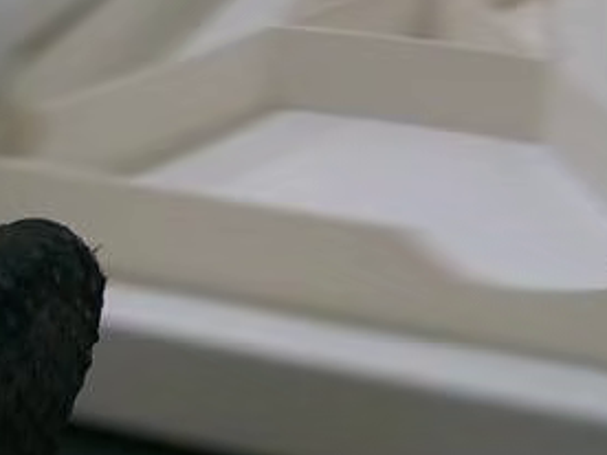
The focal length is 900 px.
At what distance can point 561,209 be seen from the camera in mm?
263

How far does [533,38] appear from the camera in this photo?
0.341 metres

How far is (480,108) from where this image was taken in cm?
28.9

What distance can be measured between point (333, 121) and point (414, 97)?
2.8 centimetres

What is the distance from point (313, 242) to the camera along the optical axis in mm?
188

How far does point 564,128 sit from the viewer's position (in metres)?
0.281

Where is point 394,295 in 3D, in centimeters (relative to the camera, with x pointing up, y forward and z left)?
(-1.4, 18.6, -1.9)

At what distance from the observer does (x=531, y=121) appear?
0.285 meters

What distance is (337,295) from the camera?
19.0cm

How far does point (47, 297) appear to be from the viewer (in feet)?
0.284

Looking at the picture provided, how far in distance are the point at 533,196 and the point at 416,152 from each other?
0.041 m

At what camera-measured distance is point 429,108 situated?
0.963 ft

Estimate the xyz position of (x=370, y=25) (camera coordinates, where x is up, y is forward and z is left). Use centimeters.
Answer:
(7.3, 31.8, -2.4)

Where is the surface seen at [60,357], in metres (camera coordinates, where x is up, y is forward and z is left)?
(-0.013, 0.089, 0.024)
